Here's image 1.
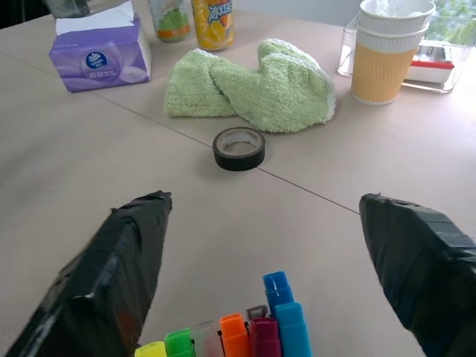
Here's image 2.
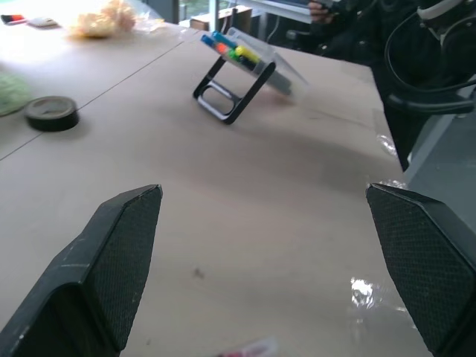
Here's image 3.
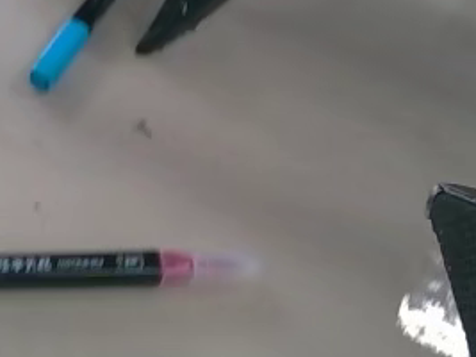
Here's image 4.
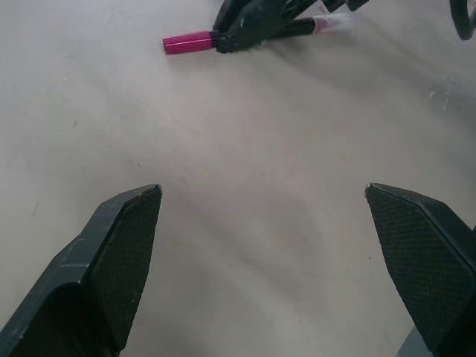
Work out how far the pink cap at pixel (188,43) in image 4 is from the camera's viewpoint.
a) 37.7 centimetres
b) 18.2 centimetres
b) 18.2 centimetres
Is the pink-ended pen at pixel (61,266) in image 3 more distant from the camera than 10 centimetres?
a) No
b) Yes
b) Yes
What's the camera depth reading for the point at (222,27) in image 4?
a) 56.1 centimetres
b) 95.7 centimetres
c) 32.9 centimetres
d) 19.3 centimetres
d) 19.3 centimetres
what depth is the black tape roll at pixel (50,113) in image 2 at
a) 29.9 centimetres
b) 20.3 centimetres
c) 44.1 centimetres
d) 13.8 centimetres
a) 29.9 centimetres
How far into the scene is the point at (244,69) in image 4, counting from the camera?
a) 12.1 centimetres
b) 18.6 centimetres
b) 18.6 centimetres
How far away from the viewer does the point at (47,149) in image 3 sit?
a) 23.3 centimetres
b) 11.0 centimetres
a) 23.3 centimetres
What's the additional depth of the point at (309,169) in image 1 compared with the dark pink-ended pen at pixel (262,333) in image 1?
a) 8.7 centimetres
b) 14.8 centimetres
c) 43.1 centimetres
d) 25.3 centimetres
b) 14.8 centimetres
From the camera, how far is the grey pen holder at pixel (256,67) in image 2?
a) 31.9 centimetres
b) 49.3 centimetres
a) 31.9 centimetres
